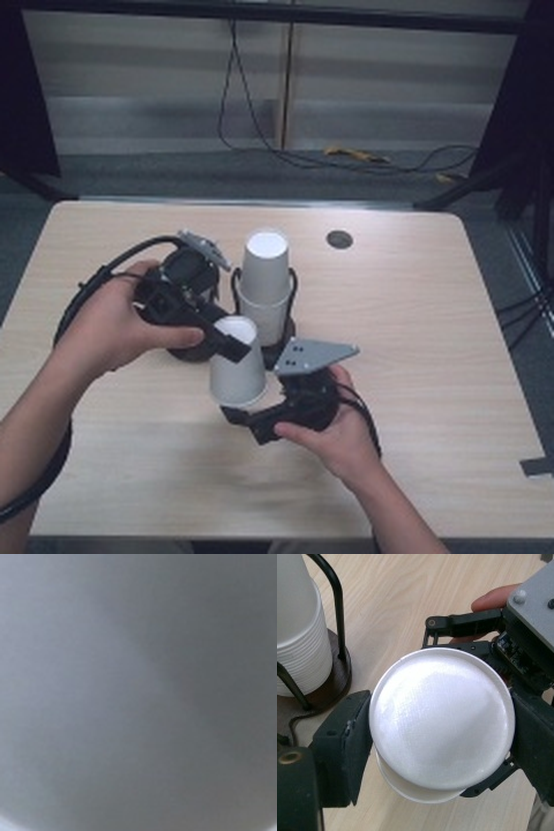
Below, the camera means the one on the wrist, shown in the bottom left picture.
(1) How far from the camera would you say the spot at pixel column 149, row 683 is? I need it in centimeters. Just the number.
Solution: 5.4
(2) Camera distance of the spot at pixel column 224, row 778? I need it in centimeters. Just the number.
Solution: 6.1
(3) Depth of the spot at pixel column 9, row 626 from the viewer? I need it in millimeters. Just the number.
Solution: 54
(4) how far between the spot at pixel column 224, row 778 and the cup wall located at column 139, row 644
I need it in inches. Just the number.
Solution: 0.9
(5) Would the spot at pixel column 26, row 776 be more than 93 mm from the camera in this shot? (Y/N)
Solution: N
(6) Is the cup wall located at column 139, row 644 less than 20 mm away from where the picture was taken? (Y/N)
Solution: N
